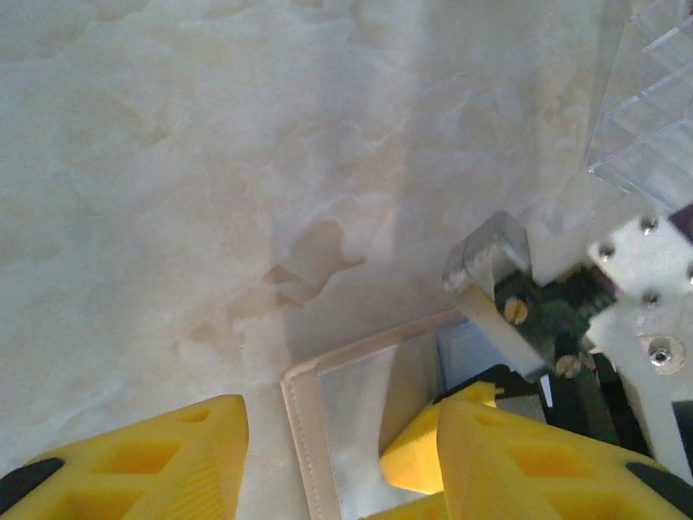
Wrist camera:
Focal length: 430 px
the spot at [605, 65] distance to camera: 24 centimetres
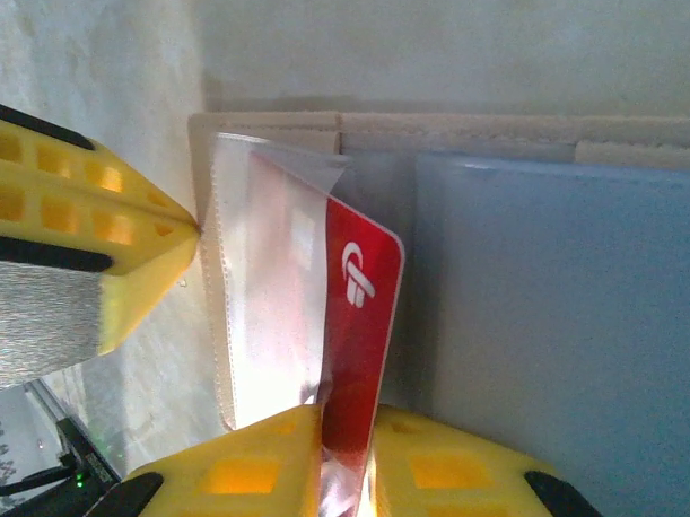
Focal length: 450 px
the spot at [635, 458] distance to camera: 6 centimetres
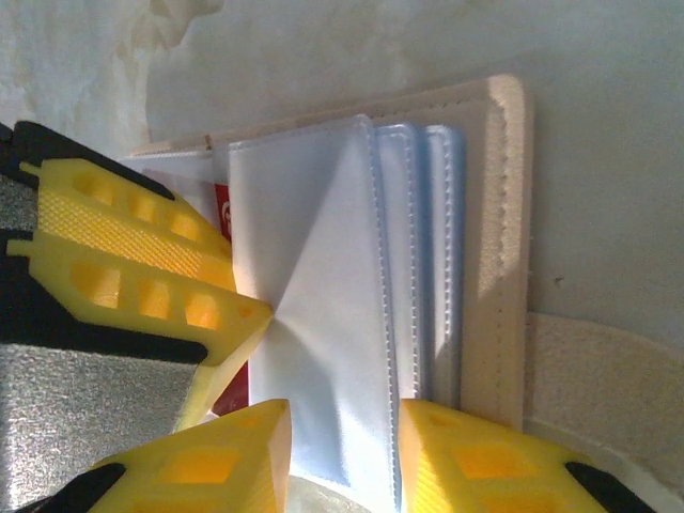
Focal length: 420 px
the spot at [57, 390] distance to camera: 7 centimetres
